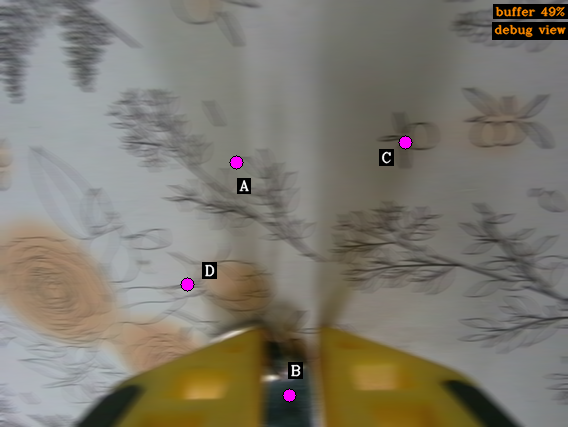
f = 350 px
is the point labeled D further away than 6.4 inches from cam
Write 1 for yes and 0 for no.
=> 0
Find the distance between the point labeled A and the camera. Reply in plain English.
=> Approximately 3.1 inches.
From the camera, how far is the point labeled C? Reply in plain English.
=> The depth is 2.8 inches.
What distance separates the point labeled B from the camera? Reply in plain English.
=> Approximately 3.9 inches.
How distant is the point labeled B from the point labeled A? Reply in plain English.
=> 2.7 inches
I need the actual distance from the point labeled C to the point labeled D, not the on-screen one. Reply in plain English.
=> About 2.6 inches.
